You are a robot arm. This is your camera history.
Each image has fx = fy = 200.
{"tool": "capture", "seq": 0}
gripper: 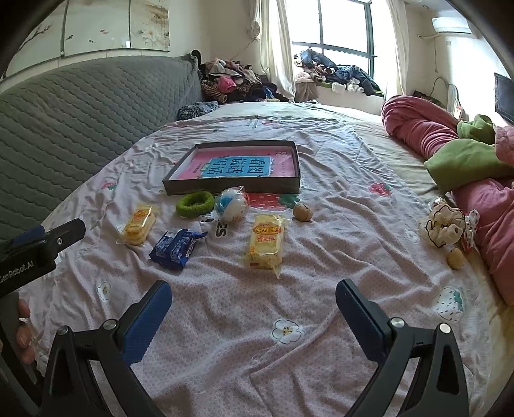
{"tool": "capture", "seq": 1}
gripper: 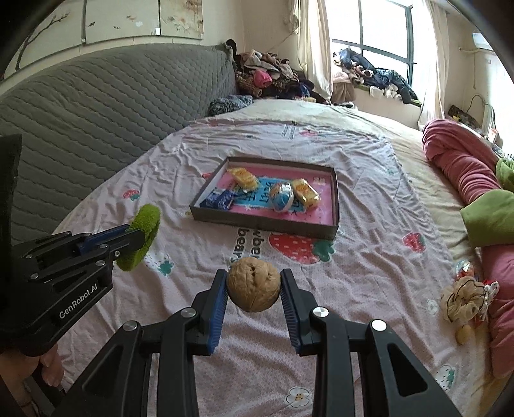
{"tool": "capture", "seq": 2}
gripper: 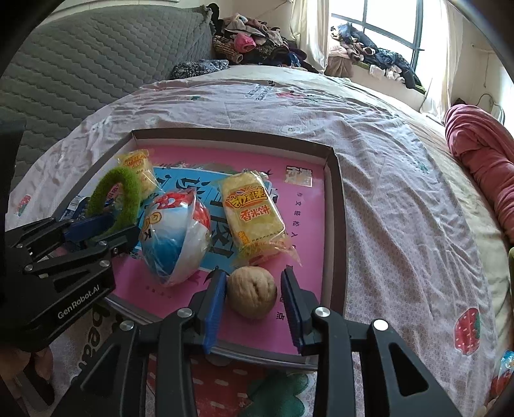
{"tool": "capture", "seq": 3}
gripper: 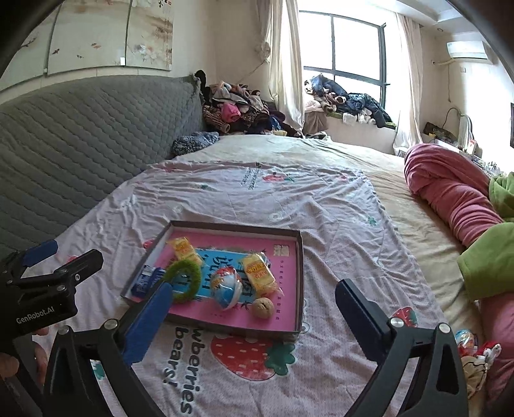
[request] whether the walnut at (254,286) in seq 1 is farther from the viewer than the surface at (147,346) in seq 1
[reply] Yep.
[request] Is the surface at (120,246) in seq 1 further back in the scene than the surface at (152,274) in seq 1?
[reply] Nope.
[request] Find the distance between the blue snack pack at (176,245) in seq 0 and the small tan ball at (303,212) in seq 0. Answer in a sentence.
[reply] In the real scene, the blue snack pack at (176,245) in seq 0 and the small tan ball at (303,212) in seq 0 are separated by 19.5 cm, point to point.
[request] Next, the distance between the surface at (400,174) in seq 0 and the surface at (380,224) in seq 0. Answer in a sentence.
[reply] The vector from the surface at (400,174) in seq 0 to the surface at (380,224) in seq 0 has a length of 30.8 cm.
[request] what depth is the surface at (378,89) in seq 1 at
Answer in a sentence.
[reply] As far as I can tell, the surface at (378,89) in seq 1 is 175.6 cm from the camera.
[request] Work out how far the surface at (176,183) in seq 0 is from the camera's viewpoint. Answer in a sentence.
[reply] The distance from the camera to the surface at (176,183) in seq 0 is 39.8 cm.
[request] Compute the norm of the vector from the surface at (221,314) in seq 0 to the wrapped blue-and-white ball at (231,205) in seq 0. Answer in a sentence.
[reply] Measured point to point, the surface at (221,314) in seq 0 and the wrapped blue-and-white ball at (231,205) in seq 0 are 15.4 cm apart.
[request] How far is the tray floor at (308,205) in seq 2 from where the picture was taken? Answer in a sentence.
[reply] Seen from the camera, the tray floor at (308,205) in seq 2 lies at a depth of 18.7 cm.
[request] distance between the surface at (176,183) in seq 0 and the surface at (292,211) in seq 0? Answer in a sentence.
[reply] The 3D distance between the surface at (176,183) in seq 0 and the surface at (292,211) in seq 0 comes to 25.3 cm.
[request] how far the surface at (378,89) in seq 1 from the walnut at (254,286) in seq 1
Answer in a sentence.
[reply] The real-world distance between the surface at (378,89) in seq 1 and the walnut at (254,286) in seq 1 is approximately 294.1 cm.
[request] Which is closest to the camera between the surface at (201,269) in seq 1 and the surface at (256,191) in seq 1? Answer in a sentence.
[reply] Comparing the surface at (201,269) in seq 1 and the surface at (256,191) in seq 1, the smaller distance from the camera belongs to the surface at (201,269) in seq 1.
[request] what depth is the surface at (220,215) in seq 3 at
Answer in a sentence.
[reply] Along the camera's viewing axis, the surface at (220,215) in seq 3 is 49.6 cm out.
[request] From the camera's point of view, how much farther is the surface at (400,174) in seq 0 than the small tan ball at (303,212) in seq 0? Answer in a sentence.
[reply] Compared with the small tan ball at (303,212) in seq 0, the surface at (400,174) in seq 0 is farther from the lens by 14.1 cm.
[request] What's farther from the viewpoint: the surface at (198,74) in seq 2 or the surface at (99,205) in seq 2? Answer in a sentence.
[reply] As for the surface at (198,74) in seq 2 and the surface at (99,205) in seq 2, the farther away is the surface at (198,74) in seq 2.
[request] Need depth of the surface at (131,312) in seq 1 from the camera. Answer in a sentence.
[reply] The distance between the camera and the surface at (131,312) in seq 1 comes out to 24.7 cm.
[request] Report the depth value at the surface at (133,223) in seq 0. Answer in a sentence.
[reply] Along the camera's viewing axis, the surface at (133,223) in seq 0 is 28.8 cm out.
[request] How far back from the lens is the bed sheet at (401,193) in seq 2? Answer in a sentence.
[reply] Measured from the camera, the bed sheet at (401,193) in seq 2 is 20.8 cm away.
